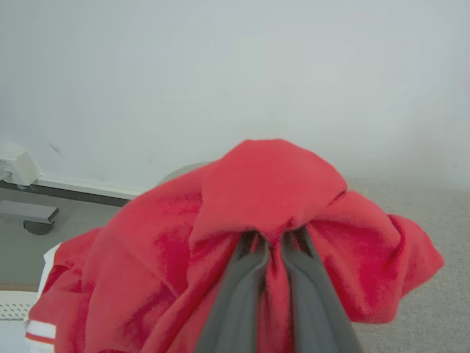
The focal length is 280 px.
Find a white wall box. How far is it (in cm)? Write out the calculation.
Pixel: (13, 164)
Opposite edges: (0, 144), (26, 186)
Span in the image = √((26 − 0)² + (186 − 144)²) = 49 px
Physical span ≈ 12.4 cm
Distance = focal length × physical span ÷ span in the image = 280 × 12.4 ÷ 49 = 70.9 cm
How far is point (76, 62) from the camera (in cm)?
51.7
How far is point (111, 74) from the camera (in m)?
0.523
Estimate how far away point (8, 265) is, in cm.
62.4
